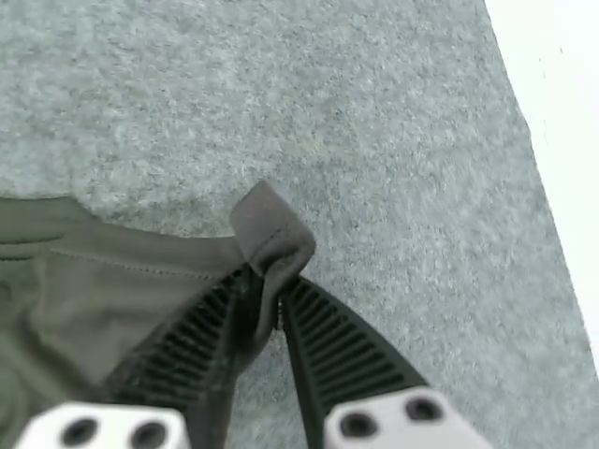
> I'd like the distance from the camera to the surface at (367, 316). Give it in cm.
23.0 cm
> Is it the surface at (323, 199) or the surface at (198, 253) that's farther from the camera?
The surface at (323, 199)
> For this image, is the surface at (493, 418) less than 62 cm away from the camera? Write 1 for yes and 0 for no.
1
> Taking the surface at (440, 390) as the reference, how far behind it is the surface at (545, 359) in depth? Give it in cm.
3.8 cm
> camera to the surface at (154, 53) distance pls
Give it in cm.
20.4 cm
> dist the surface at (198, 253) to the surface at (545, 359)? Give it in cm.
24.0 cm
